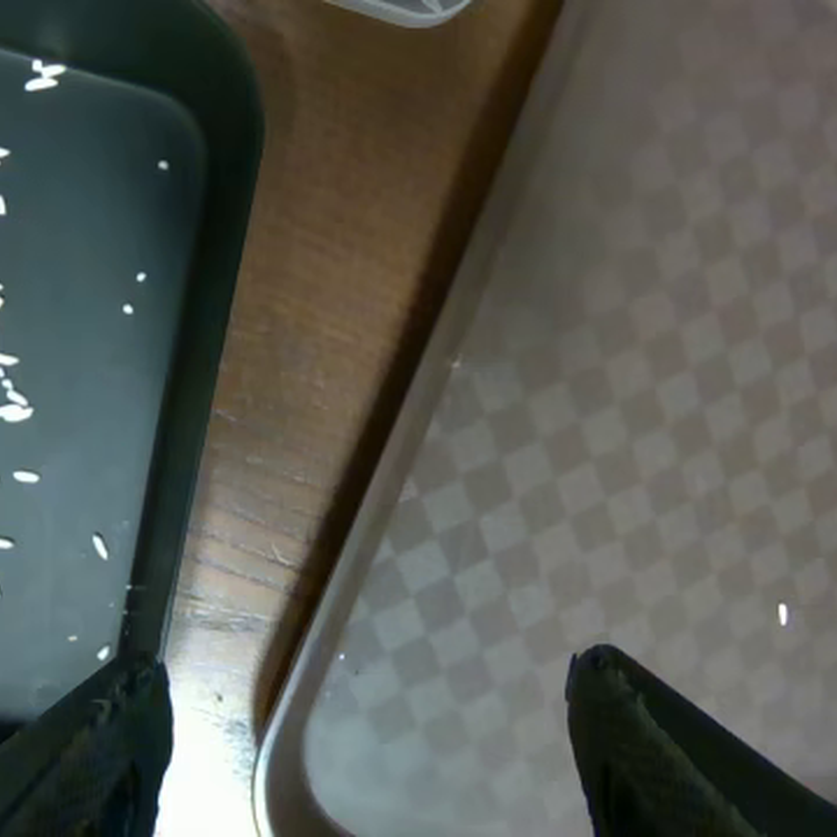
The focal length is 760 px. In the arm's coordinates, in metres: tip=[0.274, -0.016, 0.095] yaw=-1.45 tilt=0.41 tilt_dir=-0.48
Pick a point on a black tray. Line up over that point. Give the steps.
Black tray: pixel (117, 217)
Going straight down, the gripper lands at: (263, 499)
Error right in the picture ≈ -0.035 m
Error up in the picture ≈ 0.070 m
Picture right, in the arm's axes = (cos(yaw), sin(yaw)) = (cos(-1.45), sin(-1.45)) = (0.121, -0.993)
Picture up, in the arm's axes = (-sin(yaw), cos(yaw)) = (0.993, 0.121)
Move = error right × picture right + error up × picture up = -0.035 × (0.121, -0.993) + 0.070 × (0.993, 0.121) = (0.065, 0.043) m
Goal = tip + move = (0.274, -0.016) + (0.065, 0.043) = (0.339, 0.027) m
Distance to move = √(0.065² + 0.043²) = 0.078 m
Lined up before moving (within 0.02 m)? 0.078 ≥ 0.02, so no
